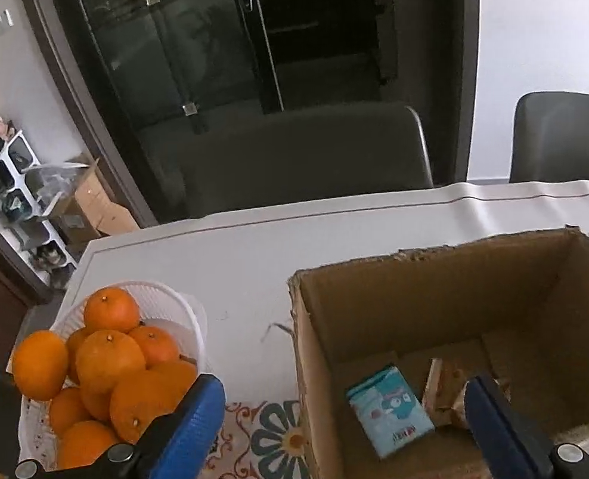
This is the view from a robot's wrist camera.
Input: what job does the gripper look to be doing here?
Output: Probably packing or unpacking the box
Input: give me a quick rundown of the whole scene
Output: A table with a pale cover holds a white basket of orange fruit on the left and an open cardboard box with a few small packages inside on the right. Dark chairs stand behind the table, with dark glass-fronted doors or panels beyond them. Two dark gripper fingers show at the bottom edge of the view.
Input: How far apart, point to point, are the point at x=448, y=395 and the cardboard box at x=474, y=349? Report lengths in cm.
Output: About 7 cm.
Input: what depth is the cardboard box at x=474, y=349 at
Report lengths in cm.
Output: About 32 cm.
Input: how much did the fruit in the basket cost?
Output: Can't tell the price from a photo.
Input: Check: the point at x=448, y=395 nearer than 15 cm to camera?
Output: No.
